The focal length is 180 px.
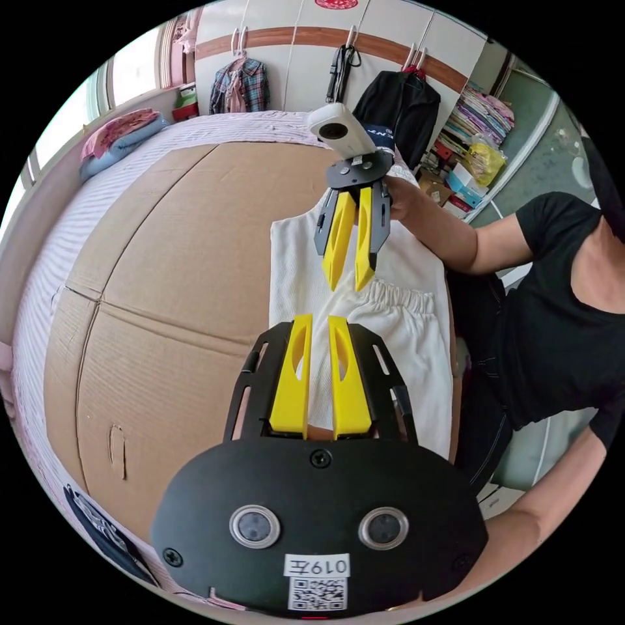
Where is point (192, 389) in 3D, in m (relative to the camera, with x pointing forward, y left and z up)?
(0.254, 0.208, -0.122)

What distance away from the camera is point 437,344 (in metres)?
0.32

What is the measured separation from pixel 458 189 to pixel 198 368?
9.218ft

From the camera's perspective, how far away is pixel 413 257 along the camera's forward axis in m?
0.41

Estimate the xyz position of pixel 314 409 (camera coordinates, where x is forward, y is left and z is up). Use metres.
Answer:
(0.247, 0.002, -0.133)

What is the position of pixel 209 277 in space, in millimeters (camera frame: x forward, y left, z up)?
(325, 210, 78)

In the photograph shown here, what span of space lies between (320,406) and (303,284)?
20.2 cm

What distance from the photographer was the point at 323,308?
0.32 meters

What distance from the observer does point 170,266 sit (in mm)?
319

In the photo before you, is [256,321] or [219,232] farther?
[219,232]

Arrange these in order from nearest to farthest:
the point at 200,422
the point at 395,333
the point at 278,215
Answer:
the point at 200,422, the point at 395,333, the point at 278,215

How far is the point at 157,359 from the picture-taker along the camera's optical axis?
25.7 centimetres

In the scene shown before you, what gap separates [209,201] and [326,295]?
1.398 ft

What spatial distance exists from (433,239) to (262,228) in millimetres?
411

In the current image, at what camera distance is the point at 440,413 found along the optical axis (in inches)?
10.88

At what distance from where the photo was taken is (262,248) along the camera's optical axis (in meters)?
0.36

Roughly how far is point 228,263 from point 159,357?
0.23m

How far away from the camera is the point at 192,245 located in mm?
344

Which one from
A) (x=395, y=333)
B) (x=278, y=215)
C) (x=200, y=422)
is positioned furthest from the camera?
(x=278, y=215)

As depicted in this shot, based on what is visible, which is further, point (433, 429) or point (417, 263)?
point (417, 263)

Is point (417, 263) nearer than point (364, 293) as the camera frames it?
No

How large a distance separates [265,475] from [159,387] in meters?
0.34

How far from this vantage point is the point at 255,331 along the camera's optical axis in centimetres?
30.4
